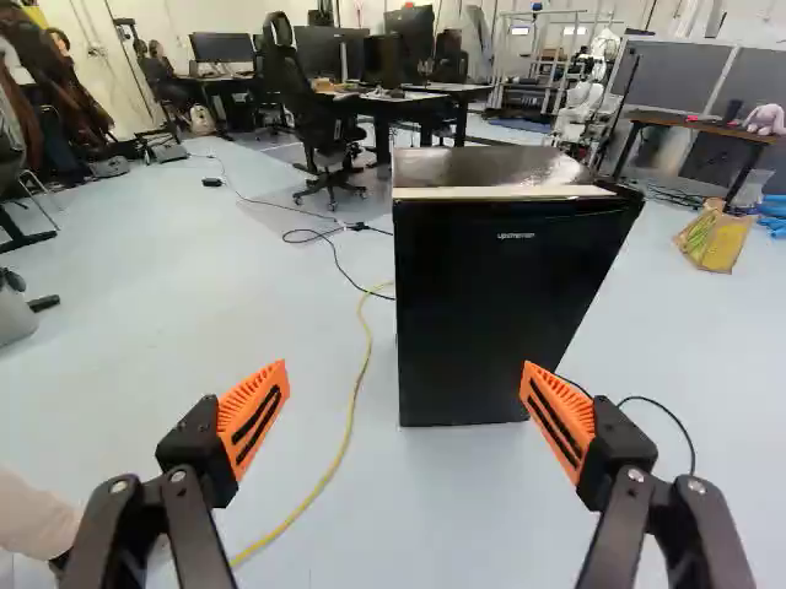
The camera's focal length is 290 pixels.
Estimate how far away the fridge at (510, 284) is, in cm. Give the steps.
Physical size ≈ 45.2 cm
Edges: (395, 287), (601, 282)
Size in pixels = √((601 - 395)² + (287 - 282)²) = 206 px
Distance from the camera = focal length · physical size / size in pixels = 290 · 45.2 / 206 = 63.6 cm
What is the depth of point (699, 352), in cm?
129.3
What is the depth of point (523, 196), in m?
0.543
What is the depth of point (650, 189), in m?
2.837
